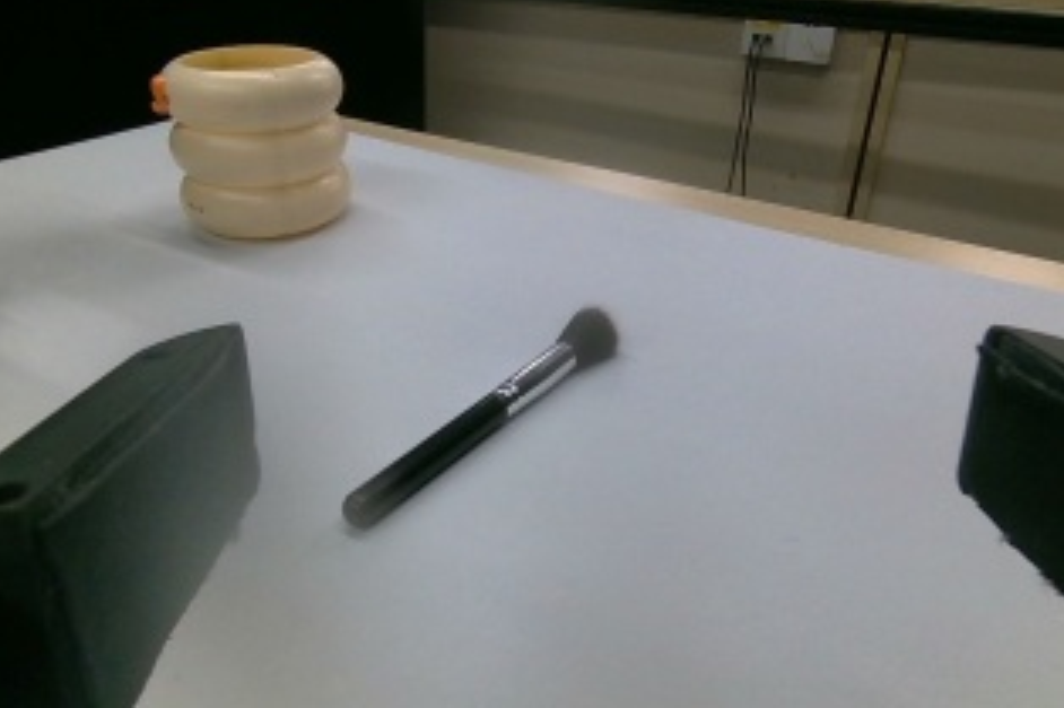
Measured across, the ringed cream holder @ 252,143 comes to 9.6 cm.
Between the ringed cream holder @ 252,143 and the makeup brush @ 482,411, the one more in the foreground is the makeup brush.
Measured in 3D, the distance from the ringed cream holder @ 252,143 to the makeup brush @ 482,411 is 22.8 cm.
